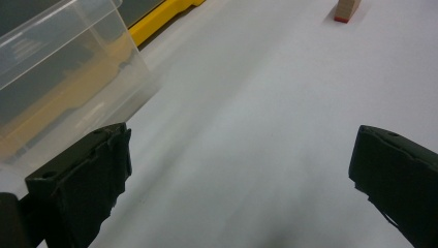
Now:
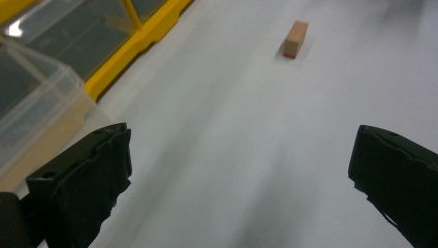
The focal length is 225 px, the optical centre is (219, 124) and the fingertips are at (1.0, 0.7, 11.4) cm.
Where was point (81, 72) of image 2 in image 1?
[124, 20]
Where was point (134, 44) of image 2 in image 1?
[175, 3]
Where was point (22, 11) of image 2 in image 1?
out of view
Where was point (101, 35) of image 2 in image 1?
out of view
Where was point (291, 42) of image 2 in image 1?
[344, 6]
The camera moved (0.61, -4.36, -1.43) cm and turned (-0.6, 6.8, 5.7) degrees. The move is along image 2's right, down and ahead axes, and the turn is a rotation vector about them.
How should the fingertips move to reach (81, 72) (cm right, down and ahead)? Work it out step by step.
In image 1: (124, 20)
Lens distortion: small
With the camera's turn undone = (124, 20) rotated by (0.6, -6.8, -5.7) degrees = (79, 22)
Disparity in y = 22 - 72 = -50 px
Pixels from centre = 22 - 124 = -102 px
Depth = (focal length × move down - pixels from centre × move ahead) / disparity = (225 × (-4.36) - (-102) × (-1.43)) / (-50) = (-981 - 145.86) / (-50) = -1126.86 / (-50) = 22.5 cm
Right of the camera = (x - centre x) × depth / focal length = (81 - 219) × 22.5 / 225 = -13.8 cm
Down from the camera = (y - centre y) × depth / focal length = (72 - 124) × 22.5 / 225 = -5.2 cm
From the fingertips = (right, down, depth) - fingertips = (-13.8, -5.2, 22.5) - (1.0, 0.7, 11.4) = (-14.8, -5.9, 11.1) cm
Would closing now pinch that exact spot? no
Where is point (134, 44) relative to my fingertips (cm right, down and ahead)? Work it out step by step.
In image 1: (175, 3)
Lens distortion: small
With the camera's turn undone = (175, 3) rotated by (0.6, -6.8, -5.7) degrees = (134, 2)
Disparity in y = 2 - 44 = -42 px
Pixels from centre = 2 - 124 = -122 px
Depth = (focal length × move down - pixels from centre × move ahead) / disparity = (225 × (-4.36) - (-122) × (-1.43)) / (-42) = (-981 - 174.46) / (-42) = -1155.46 / (-42) = 27.5 cm
Right of the camera = (x - centre x) × depth / focal length = (134 - 219) × 27.5 / 225 = -10.4 cm
Down from the camera = (y - centre y) × depth / focal length = (44 - 124) × 27.5 / 225 = -9.8 cm
From the fingertips = (right, down, depth) - fingertips = (-10.4, -9.8, 27.5) - (1.0, 0.7, 11.4) = (-11.4, -10.5, 16.1) cm
Would closing now pinch that exact spot? no
